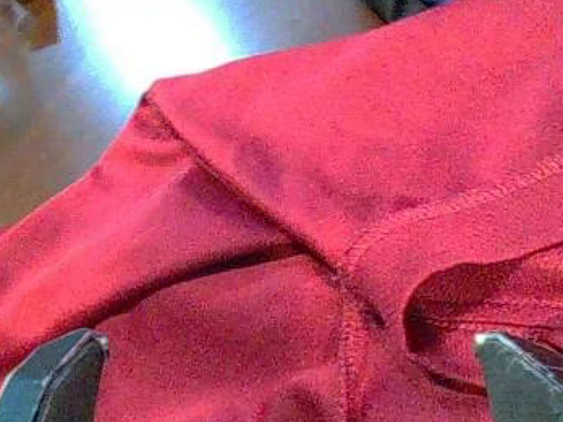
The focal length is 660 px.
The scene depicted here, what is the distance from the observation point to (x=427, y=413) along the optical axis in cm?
14.7

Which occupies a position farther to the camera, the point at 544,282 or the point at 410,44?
the point at 410,44

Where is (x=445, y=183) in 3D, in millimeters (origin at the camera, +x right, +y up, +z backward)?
(41, 7, -169)

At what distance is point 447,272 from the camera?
14.7 centimetres

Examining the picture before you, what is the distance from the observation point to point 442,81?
195mm

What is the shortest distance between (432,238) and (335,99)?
3.06 inches

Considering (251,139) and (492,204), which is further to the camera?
(251,139)

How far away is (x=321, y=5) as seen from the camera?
0.913ft

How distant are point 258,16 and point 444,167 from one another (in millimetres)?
149

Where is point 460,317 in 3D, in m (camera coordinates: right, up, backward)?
(0.040, -0.024, -0.150)

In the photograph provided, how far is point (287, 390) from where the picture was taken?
0.553 feet

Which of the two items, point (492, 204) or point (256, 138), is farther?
point (256, 138)

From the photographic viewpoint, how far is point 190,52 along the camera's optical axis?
0.30 metres

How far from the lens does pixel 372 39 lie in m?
0.22

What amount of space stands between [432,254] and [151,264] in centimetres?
9.3

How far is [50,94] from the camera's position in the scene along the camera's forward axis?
33.1 cm

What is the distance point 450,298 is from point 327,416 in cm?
4.1

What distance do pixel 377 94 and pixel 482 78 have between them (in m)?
0.03

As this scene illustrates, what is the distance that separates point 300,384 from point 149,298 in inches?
2.42

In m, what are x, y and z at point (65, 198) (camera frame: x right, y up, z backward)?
(-0.084, 0.005, -0.252)

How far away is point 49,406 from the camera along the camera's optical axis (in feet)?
0.26
